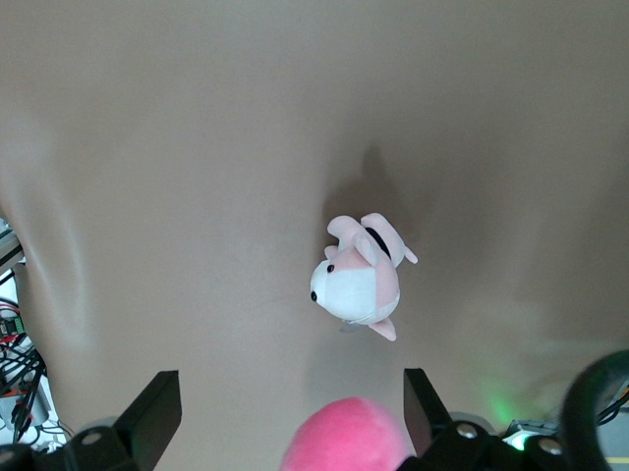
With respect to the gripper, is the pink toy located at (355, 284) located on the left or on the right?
right
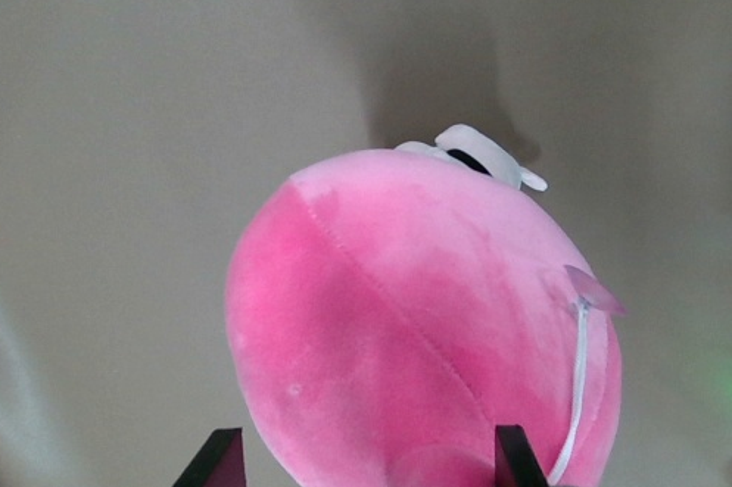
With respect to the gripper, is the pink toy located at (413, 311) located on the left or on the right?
right
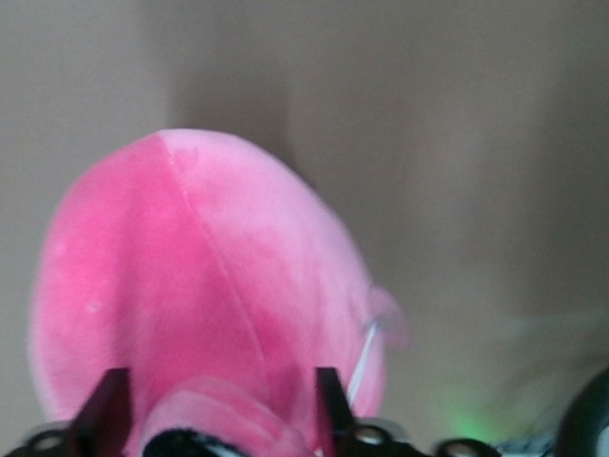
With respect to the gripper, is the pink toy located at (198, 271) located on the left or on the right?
left
